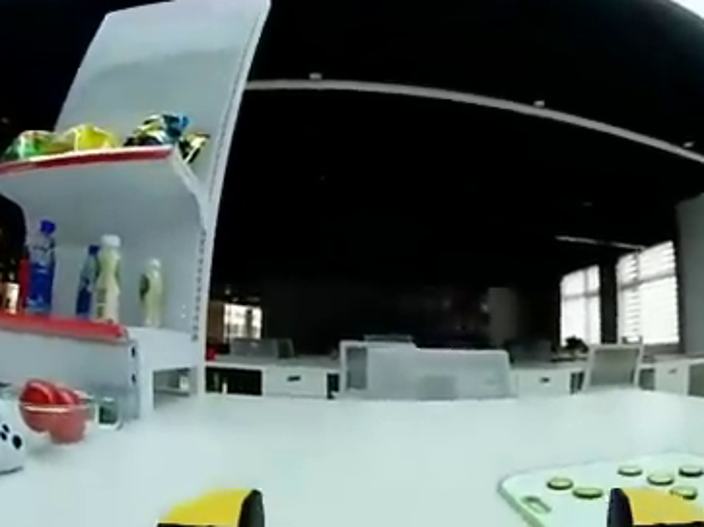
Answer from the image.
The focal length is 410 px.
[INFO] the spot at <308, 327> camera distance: 4.3 meters
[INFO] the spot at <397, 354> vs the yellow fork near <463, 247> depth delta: not visible
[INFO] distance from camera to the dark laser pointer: dark laser pointer not found
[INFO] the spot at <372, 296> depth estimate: 4.4 meters
